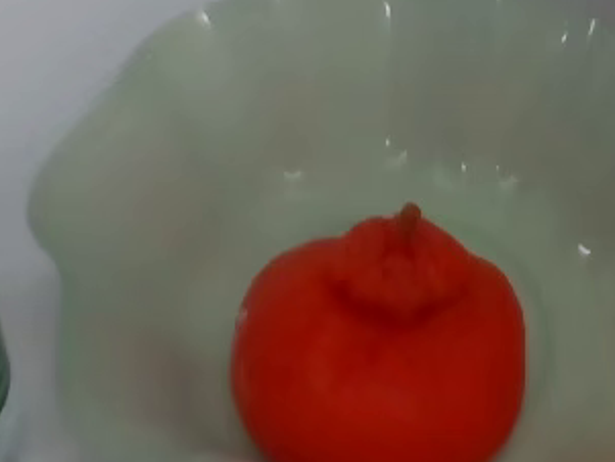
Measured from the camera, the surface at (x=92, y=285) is 0.344 m away.
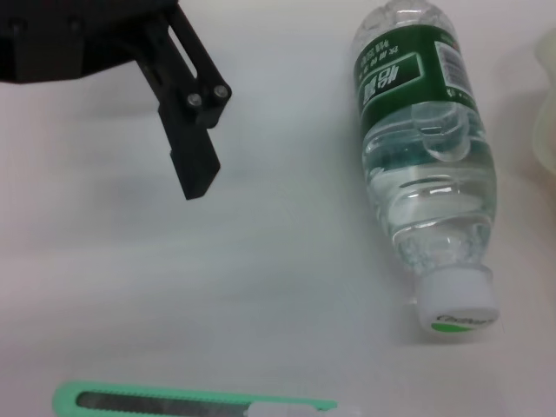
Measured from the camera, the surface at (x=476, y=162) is 0.232 m away.
